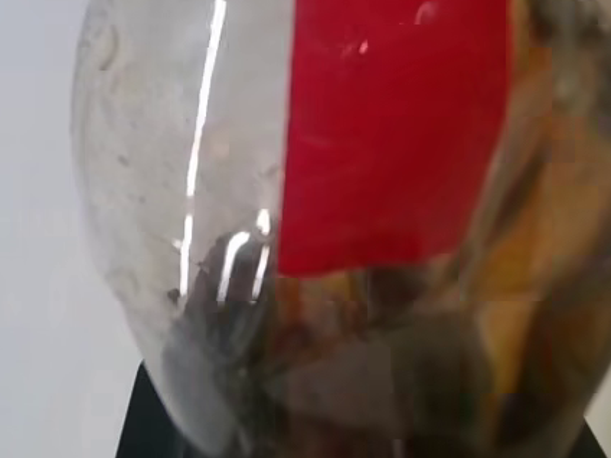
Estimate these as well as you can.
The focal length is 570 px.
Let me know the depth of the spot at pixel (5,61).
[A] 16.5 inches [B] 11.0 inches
B

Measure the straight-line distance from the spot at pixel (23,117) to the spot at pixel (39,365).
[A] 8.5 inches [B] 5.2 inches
B

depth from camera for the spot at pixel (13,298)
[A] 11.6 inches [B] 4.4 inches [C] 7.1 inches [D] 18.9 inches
A

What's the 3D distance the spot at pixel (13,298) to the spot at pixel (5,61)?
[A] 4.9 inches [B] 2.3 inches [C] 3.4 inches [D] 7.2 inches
A

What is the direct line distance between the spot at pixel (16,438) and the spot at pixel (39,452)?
0.6 inches

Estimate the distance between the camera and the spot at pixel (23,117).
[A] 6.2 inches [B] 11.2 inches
B

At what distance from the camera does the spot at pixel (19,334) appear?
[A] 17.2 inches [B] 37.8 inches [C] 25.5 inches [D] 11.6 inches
D

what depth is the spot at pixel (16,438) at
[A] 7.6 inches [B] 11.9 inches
B

